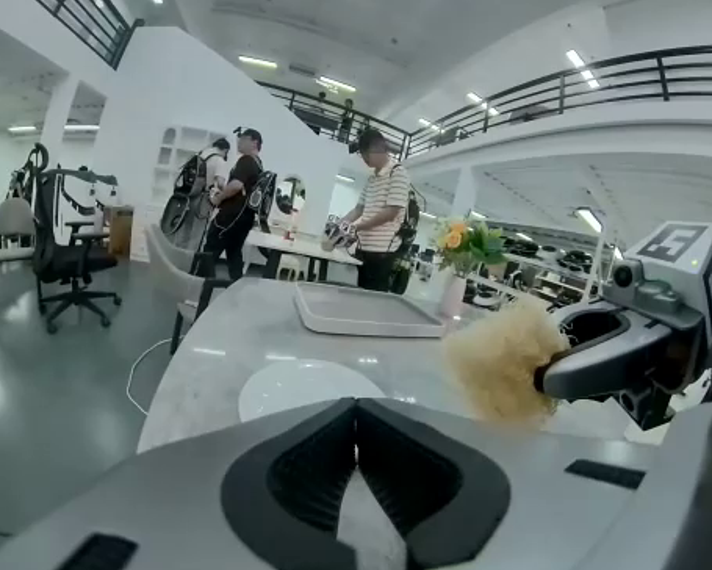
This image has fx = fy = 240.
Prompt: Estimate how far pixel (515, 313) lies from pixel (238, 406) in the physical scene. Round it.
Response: ~9 inches

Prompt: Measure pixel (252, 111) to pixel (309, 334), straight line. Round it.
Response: ~144 inches

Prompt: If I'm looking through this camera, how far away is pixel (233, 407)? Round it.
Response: ~8 inches

